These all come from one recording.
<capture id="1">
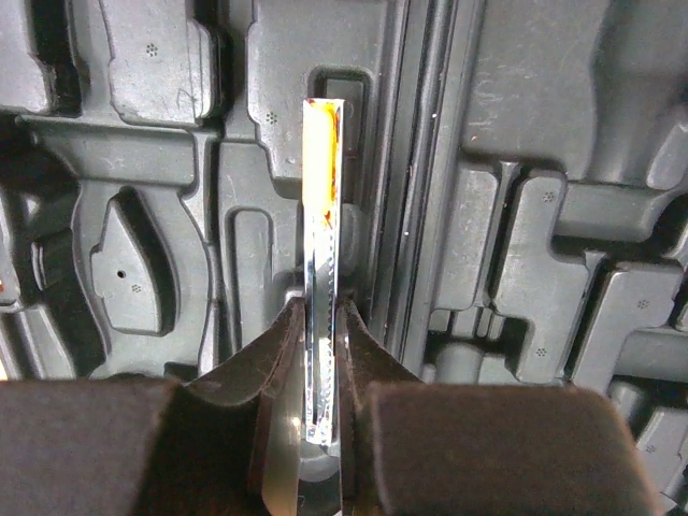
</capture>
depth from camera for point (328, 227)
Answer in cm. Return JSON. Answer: {"result_cm": 12.4}
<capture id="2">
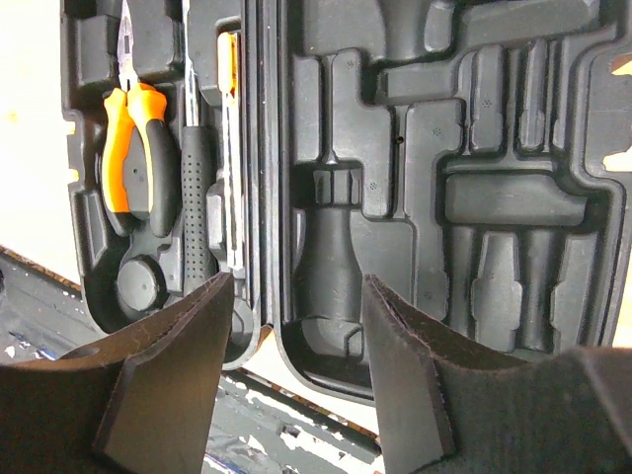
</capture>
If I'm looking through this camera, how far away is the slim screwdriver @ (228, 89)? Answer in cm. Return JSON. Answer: {"result_cm": 20.2}
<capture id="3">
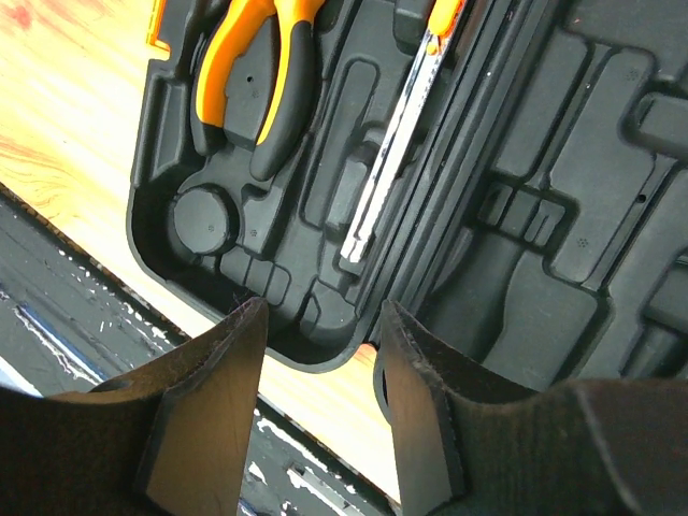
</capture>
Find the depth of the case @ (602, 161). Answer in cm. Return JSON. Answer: {"result_cm": 14.4}
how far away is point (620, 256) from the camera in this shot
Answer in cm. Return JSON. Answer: {"result_cm": 14.6}
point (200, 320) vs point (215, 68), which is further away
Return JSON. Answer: {"result": "point (200, 320)"}
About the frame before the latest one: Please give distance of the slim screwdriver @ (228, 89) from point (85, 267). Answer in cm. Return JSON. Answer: {"result_cm": 15.7}
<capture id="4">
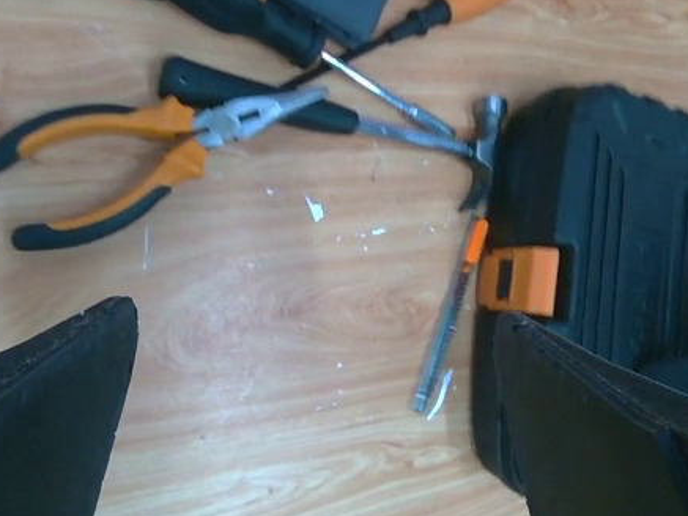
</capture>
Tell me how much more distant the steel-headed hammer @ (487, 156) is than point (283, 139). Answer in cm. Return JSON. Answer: {"result_cm": 5.7}
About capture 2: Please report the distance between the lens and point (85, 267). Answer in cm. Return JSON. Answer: {"result_cm": 25.7}
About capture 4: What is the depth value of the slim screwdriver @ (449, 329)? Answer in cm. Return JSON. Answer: {"result_cm": 38.0}
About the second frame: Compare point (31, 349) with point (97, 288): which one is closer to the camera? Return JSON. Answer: {"result": "point (97, 288)"}
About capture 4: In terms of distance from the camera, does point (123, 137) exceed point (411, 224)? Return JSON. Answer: {"result": false}
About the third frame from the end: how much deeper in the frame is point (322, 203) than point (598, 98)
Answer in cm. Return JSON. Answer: {"result_cm": 6.9}
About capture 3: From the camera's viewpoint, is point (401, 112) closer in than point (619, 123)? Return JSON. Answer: {"result": false}
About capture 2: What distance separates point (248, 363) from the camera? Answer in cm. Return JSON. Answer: {"result_cm": 25.2}
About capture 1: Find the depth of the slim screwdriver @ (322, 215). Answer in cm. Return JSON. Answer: {"result_cm": 12.2}
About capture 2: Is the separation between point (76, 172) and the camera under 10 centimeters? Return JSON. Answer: {"result": false}
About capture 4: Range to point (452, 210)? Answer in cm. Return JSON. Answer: {"result_cm": 38.3}
